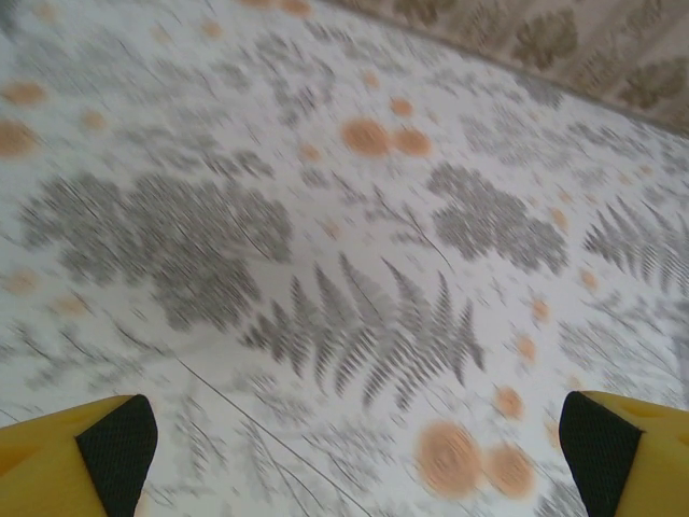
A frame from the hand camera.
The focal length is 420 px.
Prompt: Guess how far the surface at (533, 129) is from the lens. Roughly is fine.
Response: 41 cm

Prompt: Is the surface at (343, 60) in excess of 20 cm from the lens? Return a boolean.
Response: True

Prompt: What's the camera depth reading for the surface at (312, 475)? Roughly is fine.
Response: 22 cm

